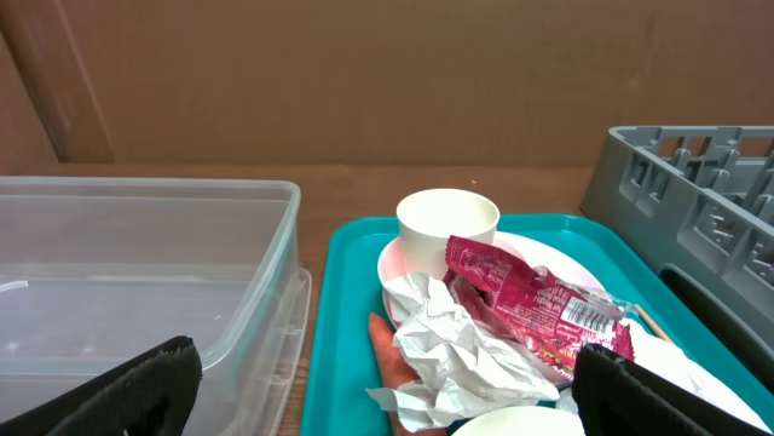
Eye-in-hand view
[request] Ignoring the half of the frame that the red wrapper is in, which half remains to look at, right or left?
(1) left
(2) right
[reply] 1
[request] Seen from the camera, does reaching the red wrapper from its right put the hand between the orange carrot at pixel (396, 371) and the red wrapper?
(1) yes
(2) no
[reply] 2
